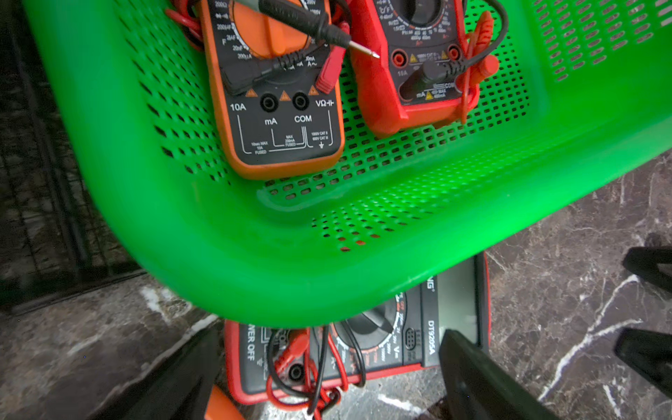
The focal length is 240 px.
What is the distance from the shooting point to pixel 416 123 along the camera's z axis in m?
0.152

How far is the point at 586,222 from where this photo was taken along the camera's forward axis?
254 mm

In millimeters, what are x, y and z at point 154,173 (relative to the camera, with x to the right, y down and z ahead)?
(-53, -10, 72)

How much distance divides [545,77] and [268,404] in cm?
36.0

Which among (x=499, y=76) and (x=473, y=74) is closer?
(x=473, y=74)

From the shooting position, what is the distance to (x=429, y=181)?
0.516 ft

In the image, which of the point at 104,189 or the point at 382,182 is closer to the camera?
the point at 104,189

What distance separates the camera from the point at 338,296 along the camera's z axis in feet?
0.259

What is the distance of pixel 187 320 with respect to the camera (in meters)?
0.152

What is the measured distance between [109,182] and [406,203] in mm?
120

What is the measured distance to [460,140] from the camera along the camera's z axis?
0.210 m

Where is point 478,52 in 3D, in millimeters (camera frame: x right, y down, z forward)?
(85, -83, 132)

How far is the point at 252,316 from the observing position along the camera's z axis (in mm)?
74

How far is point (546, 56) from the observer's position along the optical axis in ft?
0.741

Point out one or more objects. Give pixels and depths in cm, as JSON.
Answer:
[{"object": "red multimeter", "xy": [429, 343], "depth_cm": 15.8}]

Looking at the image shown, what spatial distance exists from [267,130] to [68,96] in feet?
0.262

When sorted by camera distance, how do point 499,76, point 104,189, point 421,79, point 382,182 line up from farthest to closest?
point 499,76
point 382,182
point 421,79
point 104,189

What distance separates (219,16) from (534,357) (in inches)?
14.04
